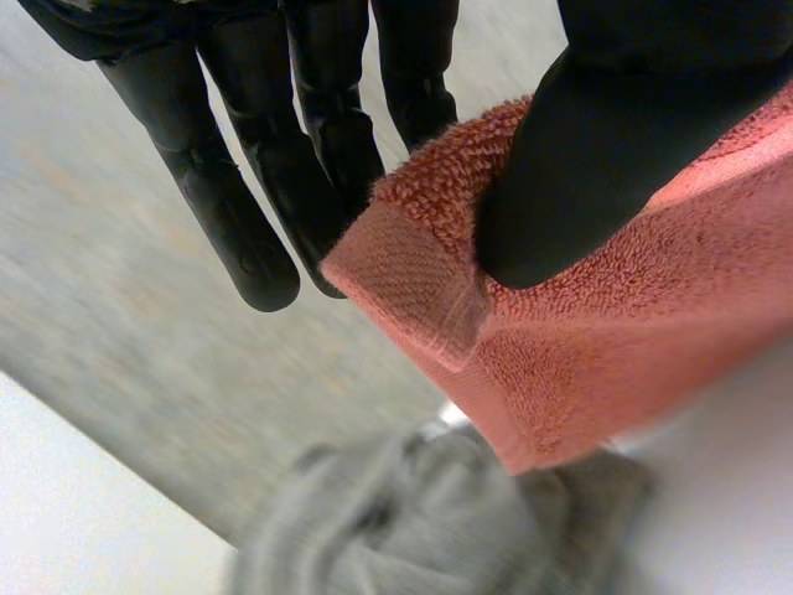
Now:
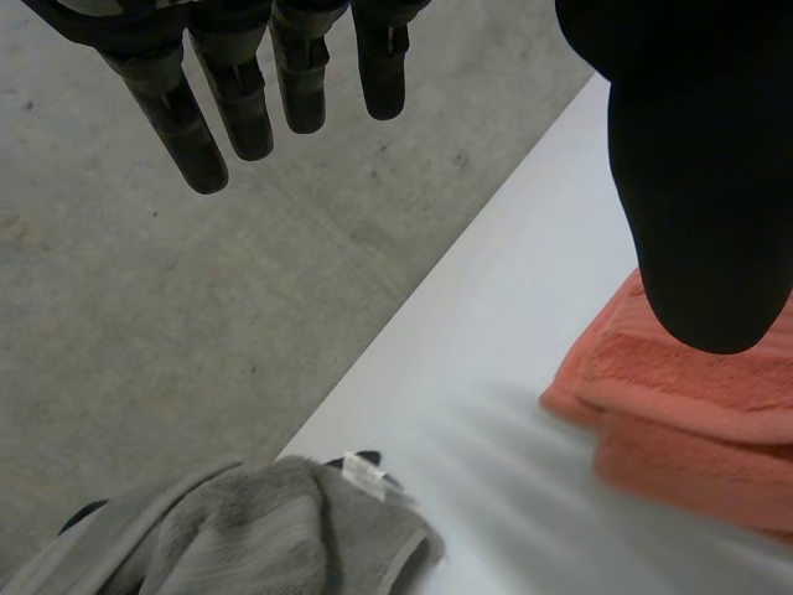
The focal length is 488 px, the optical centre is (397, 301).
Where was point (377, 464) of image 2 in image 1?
hidden
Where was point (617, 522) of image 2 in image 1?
out of view
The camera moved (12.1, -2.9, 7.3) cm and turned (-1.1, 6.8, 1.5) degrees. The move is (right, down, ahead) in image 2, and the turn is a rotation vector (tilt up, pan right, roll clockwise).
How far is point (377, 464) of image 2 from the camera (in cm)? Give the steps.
In image 1: hidden, so can't triangulate
Depth ~ 41.7 cm
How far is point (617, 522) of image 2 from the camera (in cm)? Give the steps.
In image 1: out of view, so can't triangulate
Depth ~ 22.8 cm
